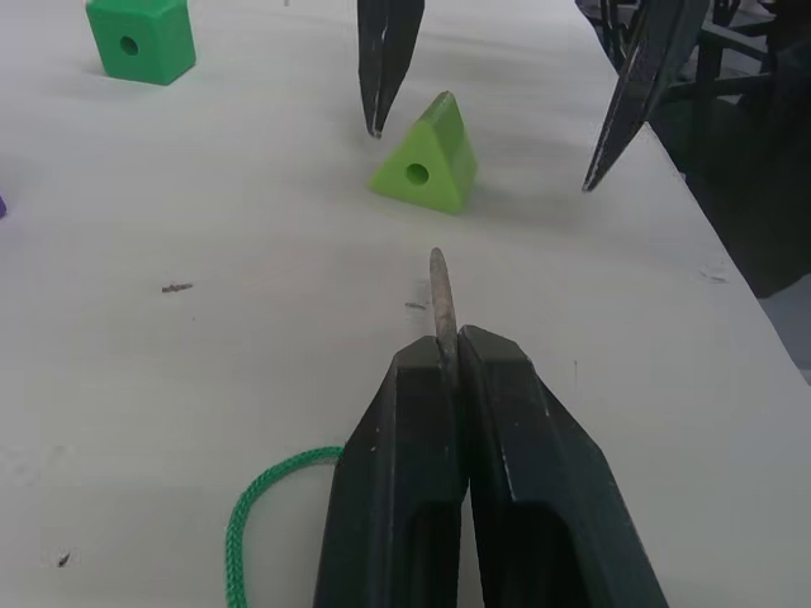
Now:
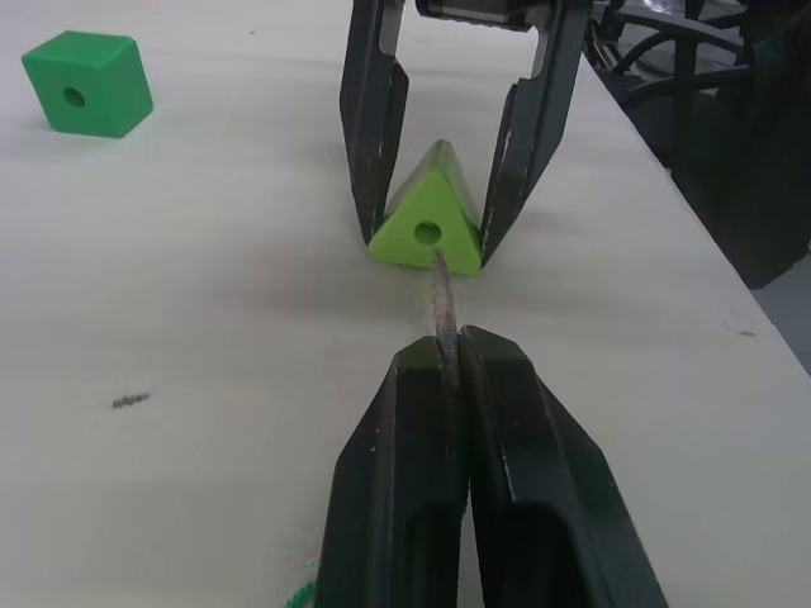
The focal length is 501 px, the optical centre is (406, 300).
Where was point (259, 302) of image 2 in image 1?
[287, 222]
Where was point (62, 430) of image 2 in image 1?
[119, 304]
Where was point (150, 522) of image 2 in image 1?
[191, 375]
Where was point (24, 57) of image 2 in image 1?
[89, 7]
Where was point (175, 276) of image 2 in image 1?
[215, 198]
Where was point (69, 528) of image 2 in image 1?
[126, 373]
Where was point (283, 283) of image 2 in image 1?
[308, 210]
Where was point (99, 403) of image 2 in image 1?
[150, 288]
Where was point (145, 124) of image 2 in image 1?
[189, 75]
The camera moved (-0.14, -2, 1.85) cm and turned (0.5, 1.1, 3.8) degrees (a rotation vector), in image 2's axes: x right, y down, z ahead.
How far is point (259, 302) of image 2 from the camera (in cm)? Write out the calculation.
In image 1: (287, 222)
Lens distortion: small
Corrected for the turn = (287, 222) rotated by (-0.5, -1.1, -3.8) degrees = (272, 235)
Shift in y = 235 - 302 = -67 px
Pixels from centre = 235 - 300 = -65 px
Depth = (focal length · move down - pixels from centre · move ahead) / shift = (501 · (-2) - (-65) · 1.85) / (-67) = (-1002 - (-120.25)) / (-67) = -881.75 / (-67) = 13.2 cm
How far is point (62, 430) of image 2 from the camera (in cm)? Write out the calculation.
In image 1: (119, 304)
Lens distortion: small
Corrected for the turn = (119, 304) rotated by (-0.5, -1.1, -3.8) degrees = (107, 328)
Shift in y = 328 - 430 = -102 px
Pixels from centre = 328 - 300 = 28 px
Depth = (focal length · move down - pixels from centre · move ahead) / shift = (501 · (-2) - 28 · 1.85) / (-102) = (-1002 - 51.8) / (-102) = -1053.8 / (-102) = 10.3 cm
